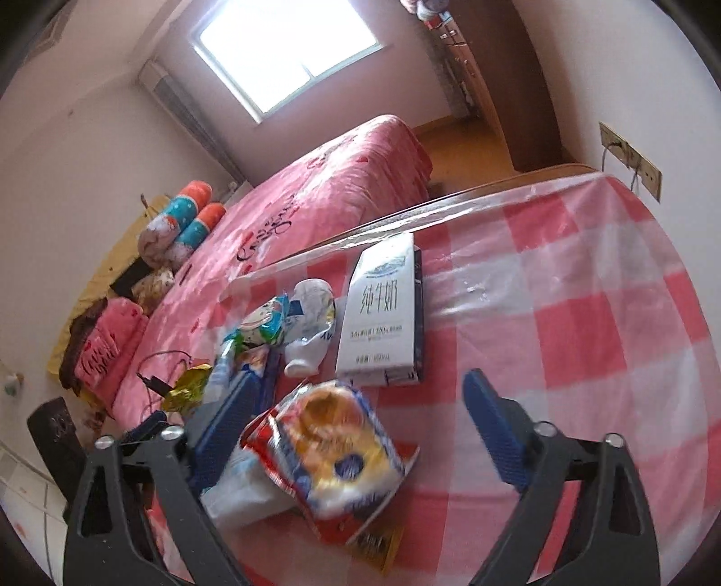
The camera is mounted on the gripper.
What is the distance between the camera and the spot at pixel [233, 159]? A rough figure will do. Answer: 2.5 meters
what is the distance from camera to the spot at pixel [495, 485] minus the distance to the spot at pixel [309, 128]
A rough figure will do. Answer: -2.1 meters
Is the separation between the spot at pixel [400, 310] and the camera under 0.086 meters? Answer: no
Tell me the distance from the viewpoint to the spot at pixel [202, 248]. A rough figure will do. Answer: 1.5 meters
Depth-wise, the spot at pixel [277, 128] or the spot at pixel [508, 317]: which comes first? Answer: the spot at pixel [508, 317]
